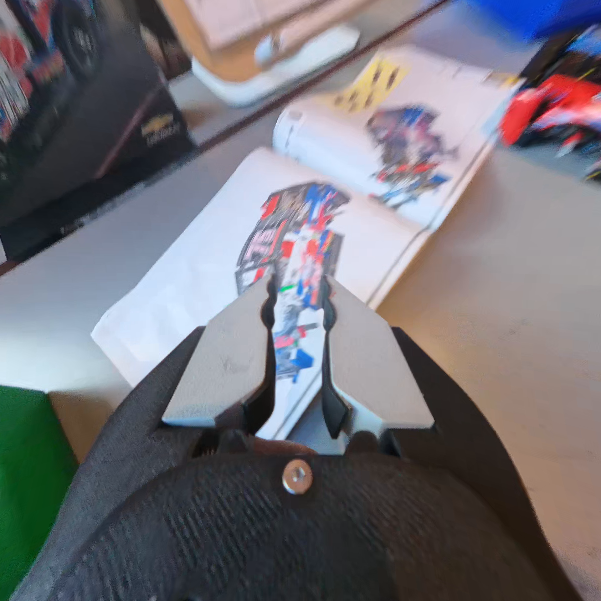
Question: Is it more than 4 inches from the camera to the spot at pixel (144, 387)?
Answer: no

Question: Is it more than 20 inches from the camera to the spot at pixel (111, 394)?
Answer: no

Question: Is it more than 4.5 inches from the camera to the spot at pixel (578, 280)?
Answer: yes

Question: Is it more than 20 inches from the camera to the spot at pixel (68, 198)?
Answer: no

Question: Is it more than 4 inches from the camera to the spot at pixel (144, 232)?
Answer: yes

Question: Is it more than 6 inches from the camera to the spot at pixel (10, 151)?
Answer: yes

